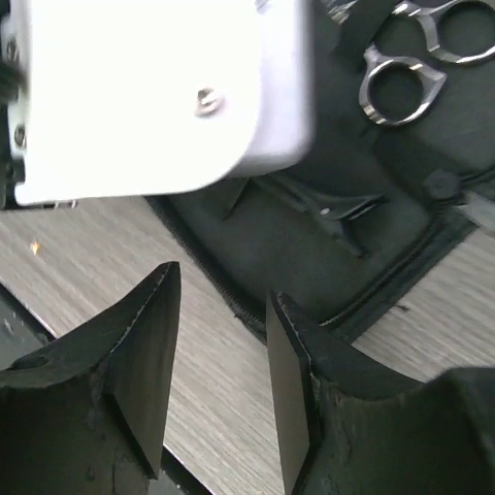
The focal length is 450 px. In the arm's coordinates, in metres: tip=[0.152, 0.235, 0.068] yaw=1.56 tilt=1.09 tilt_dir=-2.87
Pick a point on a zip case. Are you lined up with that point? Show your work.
Zip case: pixel (330, 231)
Spot straight below the gripper: (277, 302)
Gap right in the picture ≈ 0.029 m
Gap up in the picture ≈ 0.028 m
Picture right, in the arm's axes = (cos(yaw), sin(yaw)) = (cos(1.56), sin(1.56)) = (0.011, 1.000)
Picture up, in the arm's axes = (-sin(yaw), cos(yaw)) = (-1.000, 0.011)
Move = gap right × picture right + gap up × picture up = 0.029 × (0.011, 1.000) + 0.028 × (-1.000, 0.011) = (-0.028, 0.029) m
New position = tip + move = (0.152, 0.235) + (-0.028, 0.029) = (0.124, 0.264) m
Distance to move = √((-0.028)² + 0.029²) = 0.040 m
Lined up (within 0.02 m)? 0.040 ≥ 0.02, so no
